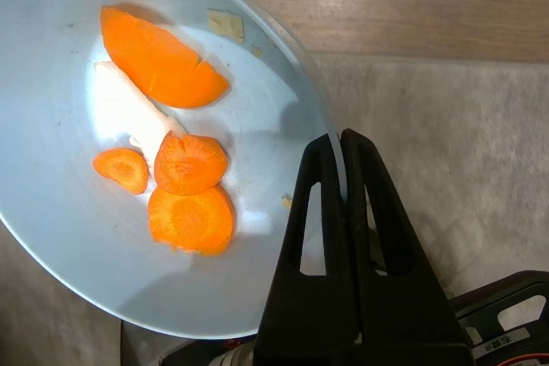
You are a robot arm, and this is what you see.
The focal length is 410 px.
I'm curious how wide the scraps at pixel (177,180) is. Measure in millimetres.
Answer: 25 mm.
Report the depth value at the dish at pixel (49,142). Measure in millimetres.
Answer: 143 mm.
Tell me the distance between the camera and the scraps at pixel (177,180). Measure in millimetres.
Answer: 143 mm.
